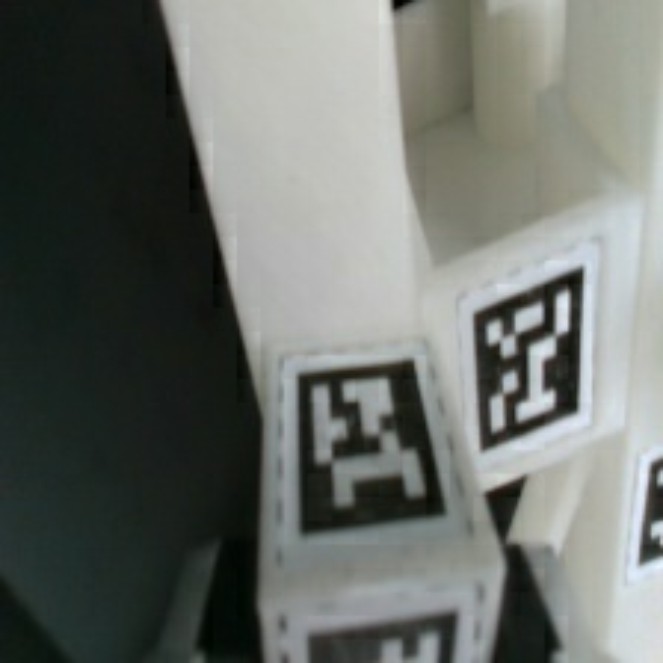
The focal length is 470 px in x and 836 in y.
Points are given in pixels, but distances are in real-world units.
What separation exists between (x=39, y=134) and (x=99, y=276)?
0.035 m

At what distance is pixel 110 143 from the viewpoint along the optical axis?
17.2 cm

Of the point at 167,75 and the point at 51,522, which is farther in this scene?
the point at 51,522

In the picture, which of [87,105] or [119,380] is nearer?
[87,105]

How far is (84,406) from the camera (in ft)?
0.636

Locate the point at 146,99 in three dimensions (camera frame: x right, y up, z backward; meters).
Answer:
(-0.068, 0.046, -0.169)

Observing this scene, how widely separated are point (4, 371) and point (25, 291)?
0.023 metres

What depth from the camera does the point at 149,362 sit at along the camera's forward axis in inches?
7.51

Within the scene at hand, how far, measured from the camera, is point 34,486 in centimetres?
20.1

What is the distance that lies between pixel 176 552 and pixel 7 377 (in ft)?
0.260

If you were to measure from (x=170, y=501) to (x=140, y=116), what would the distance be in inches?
3.64

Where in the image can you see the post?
[297, 208]

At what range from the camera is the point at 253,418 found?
19.8 centimetres

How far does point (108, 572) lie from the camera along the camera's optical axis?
21.1 cm

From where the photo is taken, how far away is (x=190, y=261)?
0.182 m

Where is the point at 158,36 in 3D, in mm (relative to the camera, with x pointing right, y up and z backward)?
(-63, 57, -165)

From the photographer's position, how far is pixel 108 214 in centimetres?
17.7

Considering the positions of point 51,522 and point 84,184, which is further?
point 51,522
